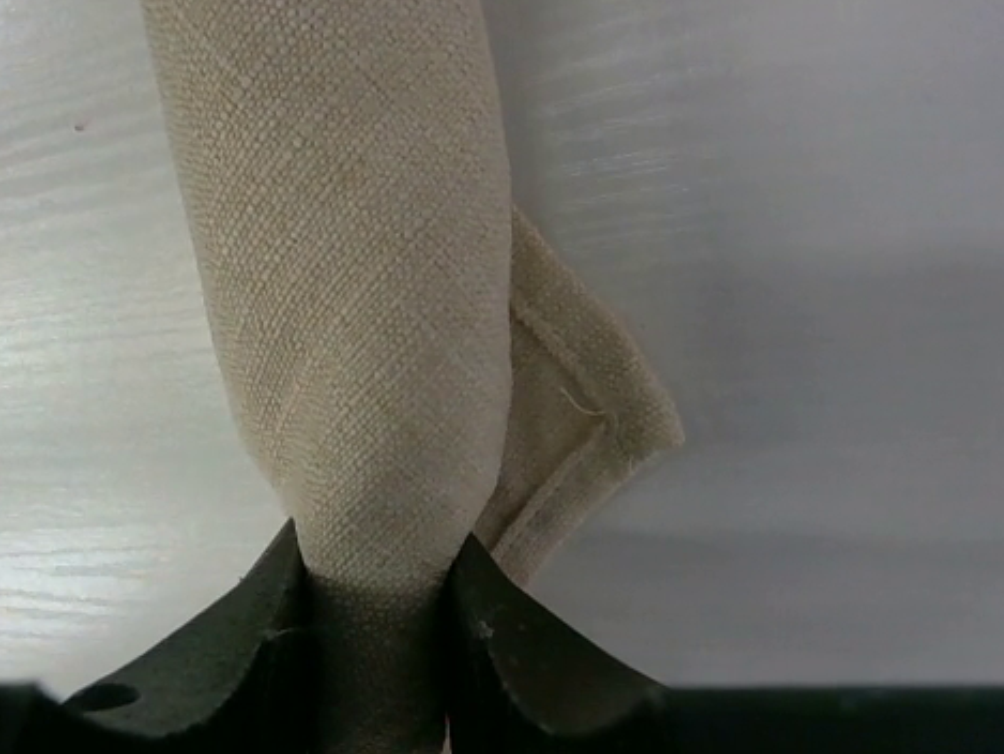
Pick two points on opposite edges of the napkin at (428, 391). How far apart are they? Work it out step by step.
True span: about 6.2 cm
Edges: (240, 424), (639, 356)
Span in pixels = sqrt((639 - 240)^2 + (424 - 356)^2) = 405 px
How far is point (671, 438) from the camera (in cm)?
13.2
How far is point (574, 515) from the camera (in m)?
0.140
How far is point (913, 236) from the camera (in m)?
0.115
